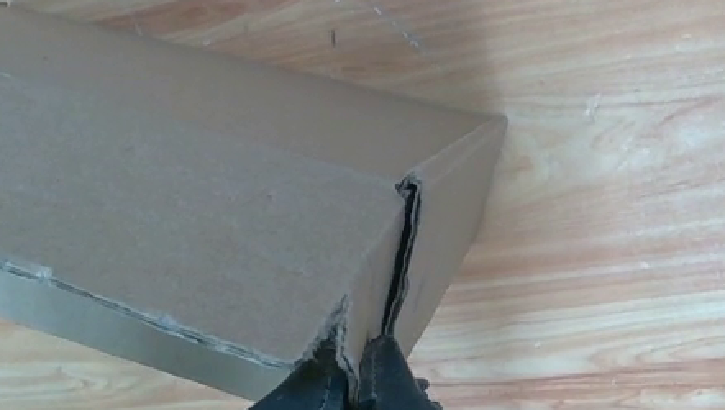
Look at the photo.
What distance separates the box seen at (77, 182) from the camera? No need to be exact. Say it as you would aloud. seventeen centimetres
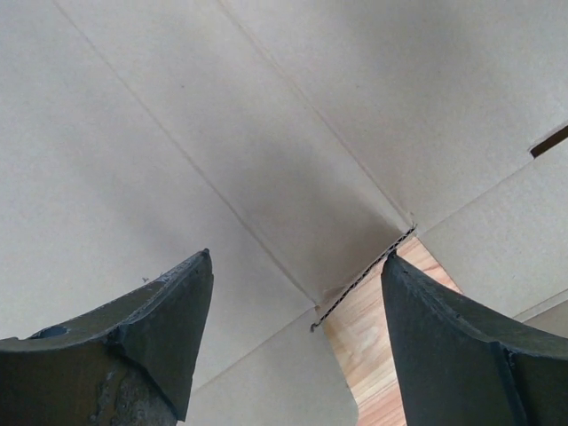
What distance separates the blank seen at (210, 115) from the camera? No need to be exact. Say it as you would aloud. nineteen centimetres
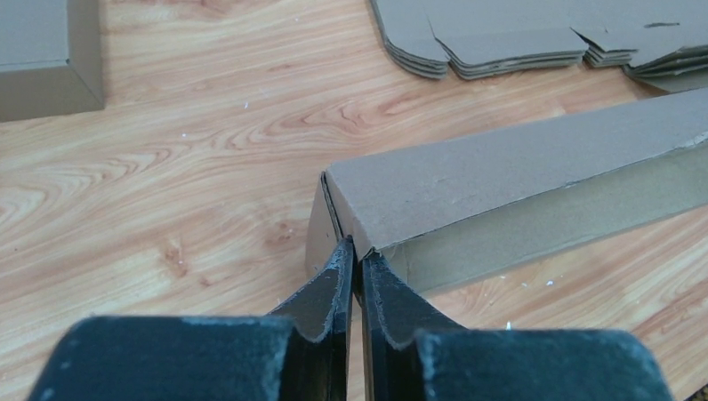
What distance separates point (310, 132) from the camera? No need to be exact. Say it as you would aloud. thirty-eight centimetres
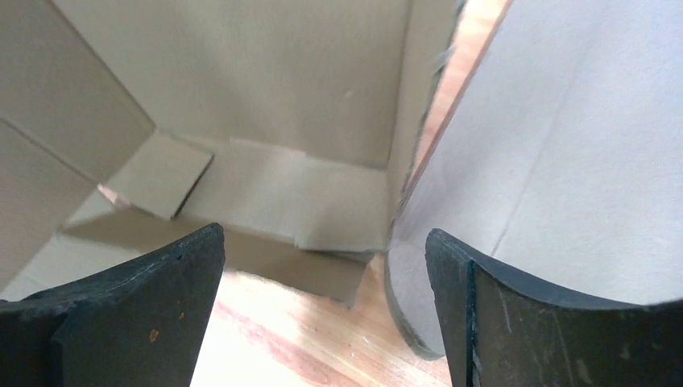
What distance separates point (536, 351) from the camera? No need to be exact. Say it as you would aloud. six centimetres
